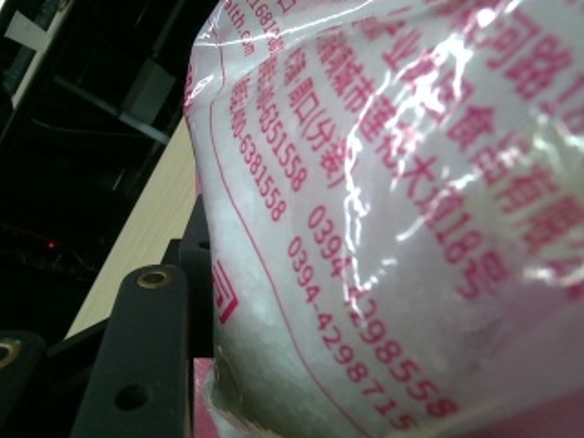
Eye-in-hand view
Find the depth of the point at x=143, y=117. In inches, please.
The camera is 62.0in from the point at x=143, y=117.
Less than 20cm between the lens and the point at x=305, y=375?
yes
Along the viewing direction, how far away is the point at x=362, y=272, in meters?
0.062m, roughly.
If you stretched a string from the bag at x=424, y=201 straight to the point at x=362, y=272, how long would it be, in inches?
Roughly 0.6in.
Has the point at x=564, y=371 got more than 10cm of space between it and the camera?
no
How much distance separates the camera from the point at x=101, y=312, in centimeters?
I'd say 45.9cm.
